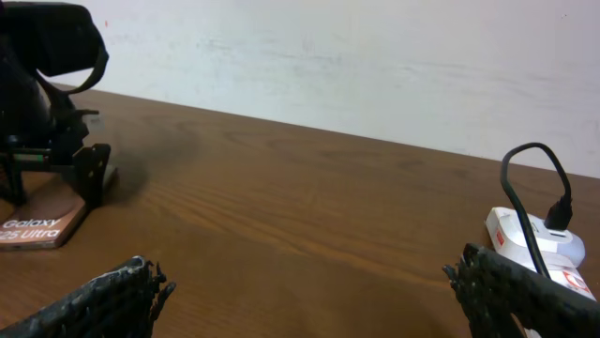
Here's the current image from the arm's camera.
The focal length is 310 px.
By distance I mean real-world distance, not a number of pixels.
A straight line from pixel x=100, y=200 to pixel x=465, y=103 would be fifty-seven centimetres long.
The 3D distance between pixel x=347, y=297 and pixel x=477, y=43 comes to forty-four centimetres.
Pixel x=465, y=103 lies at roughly fifty-two centimetres from the camera.
